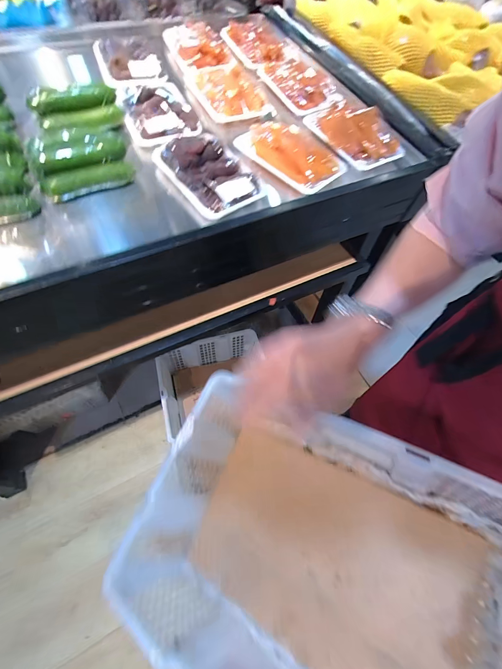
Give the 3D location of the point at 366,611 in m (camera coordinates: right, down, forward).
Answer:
(0.155, 0.372, 0.406)

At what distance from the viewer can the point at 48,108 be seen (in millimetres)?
499

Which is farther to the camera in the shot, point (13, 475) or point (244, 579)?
point (13, 475)

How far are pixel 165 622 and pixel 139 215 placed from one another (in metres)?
0.580

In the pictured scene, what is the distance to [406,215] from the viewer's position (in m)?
0.636

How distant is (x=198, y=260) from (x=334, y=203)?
0.243 metres

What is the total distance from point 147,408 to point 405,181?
1.000m

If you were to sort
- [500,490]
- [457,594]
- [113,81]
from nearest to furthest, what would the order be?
[500,490], [457,594], [113,81]

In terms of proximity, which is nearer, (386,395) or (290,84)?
(386,395)

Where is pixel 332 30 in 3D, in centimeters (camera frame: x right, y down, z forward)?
(20.1, -74.7, 74.5)

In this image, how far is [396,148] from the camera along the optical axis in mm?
569

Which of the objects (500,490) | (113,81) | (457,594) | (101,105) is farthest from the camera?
(113,81)

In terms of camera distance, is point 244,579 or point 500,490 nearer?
point 500,490

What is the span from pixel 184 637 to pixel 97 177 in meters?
0.655

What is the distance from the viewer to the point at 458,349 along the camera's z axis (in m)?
0.393

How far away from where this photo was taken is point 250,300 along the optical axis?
647mm

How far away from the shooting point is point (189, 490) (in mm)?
544

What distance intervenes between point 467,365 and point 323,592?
0.374 metres

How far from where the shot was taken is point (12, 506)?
89.5 centimetres

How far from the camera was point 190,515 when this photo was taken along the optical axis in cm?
53.0

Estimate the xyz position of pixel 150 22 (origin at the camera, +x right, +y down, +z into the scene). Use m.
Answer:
(-0.243, -0.754, 0.733)

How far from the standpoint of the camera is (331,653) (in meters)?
0.396

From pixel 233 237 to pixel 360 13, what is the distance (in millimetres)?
838
